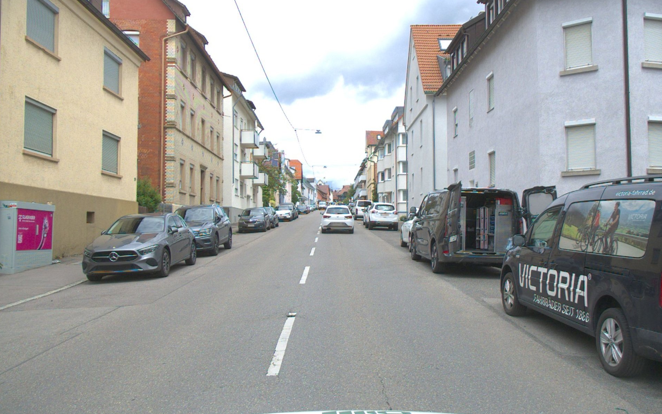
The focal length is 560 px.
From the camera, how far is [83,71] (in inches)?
731

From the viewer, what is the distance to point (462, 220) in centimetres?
1295

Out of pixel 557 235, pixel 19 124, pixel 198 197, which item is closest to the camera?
pixel 557 235

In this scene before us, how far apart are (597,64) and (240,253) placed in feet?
41.1

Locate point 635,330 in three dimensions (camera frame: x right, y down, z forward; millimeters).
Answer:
(2818, 1091, 5175)

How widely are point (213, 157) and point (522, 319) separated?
3321 cm

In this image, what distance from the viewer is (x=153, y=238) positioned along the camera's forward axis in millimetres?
13158

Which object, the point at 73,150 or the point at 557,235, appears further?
the point at 73,150

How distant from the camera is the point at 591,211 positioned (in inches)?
247

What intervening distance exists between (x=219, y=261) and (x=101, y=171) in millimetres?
6467

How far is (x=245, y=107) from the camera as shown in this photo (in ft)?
170

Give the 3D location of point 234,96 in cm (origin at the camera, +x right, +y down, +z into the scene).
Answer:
(-828, -907, 4838)

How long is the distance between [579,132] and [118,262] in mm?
13550

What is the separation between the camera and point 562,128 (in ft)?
57.0

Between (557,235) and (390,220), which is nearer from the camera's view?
(557,235)

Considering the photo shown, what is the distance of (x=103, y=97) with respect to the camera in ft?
65.9

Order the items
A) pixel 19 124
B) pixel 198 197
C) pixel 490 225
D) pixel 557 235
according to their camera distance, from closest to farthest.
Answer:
pixel 557 235 < pixel 490 225 < pixel 19 124 < pixel 198 197

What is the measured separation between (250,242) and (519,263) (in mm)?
17889

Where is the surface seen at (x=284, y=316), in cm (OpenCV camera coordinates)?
(-65, 147, 795)

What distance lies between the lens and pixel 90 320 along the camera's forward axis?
8233 mm

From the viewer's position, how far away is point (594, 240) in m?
6.03

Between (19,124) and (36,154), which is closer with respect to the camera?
(19,124)

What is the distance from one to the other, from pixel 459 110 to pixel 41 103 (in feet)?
64.2
